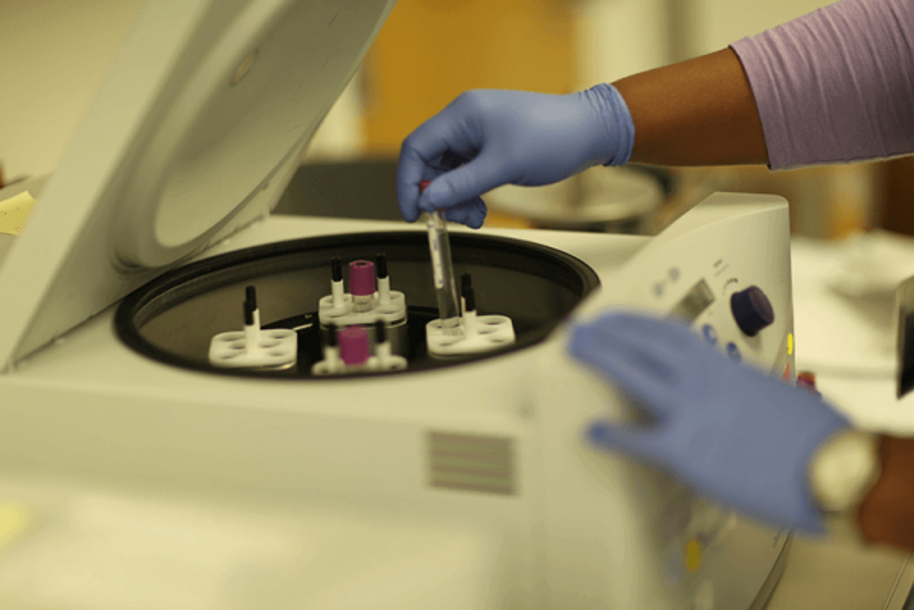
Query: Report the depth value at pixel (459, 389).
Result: Maybe 0.871m.
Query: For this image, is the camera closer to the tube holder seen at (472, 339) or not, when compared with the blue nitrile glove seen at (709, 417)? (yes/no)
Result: no
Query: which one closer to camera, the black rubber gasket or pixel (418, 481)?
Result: Pixel (418, 481), it seems.
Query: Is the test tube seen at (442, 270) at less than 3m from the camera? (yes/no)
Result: yes
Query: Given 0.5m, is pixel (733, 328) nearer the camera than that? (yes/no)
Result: no
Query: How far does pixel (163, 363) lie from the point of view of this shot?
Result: The depth is 0.934m.
